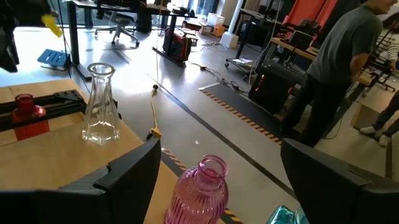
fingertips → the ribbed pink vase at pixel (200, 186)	11 cm
